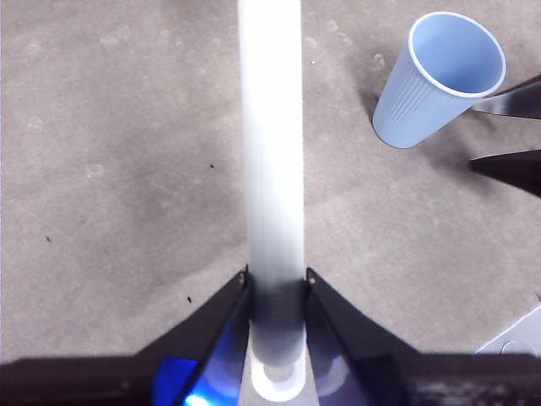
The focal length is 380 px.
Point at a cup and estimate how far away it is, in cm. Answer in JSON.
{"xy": [450, 65], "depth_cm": 34.7}
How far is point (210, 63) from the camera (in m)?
0.397
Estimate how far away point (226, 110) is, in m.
0.379
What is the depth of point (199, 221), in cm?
33.5
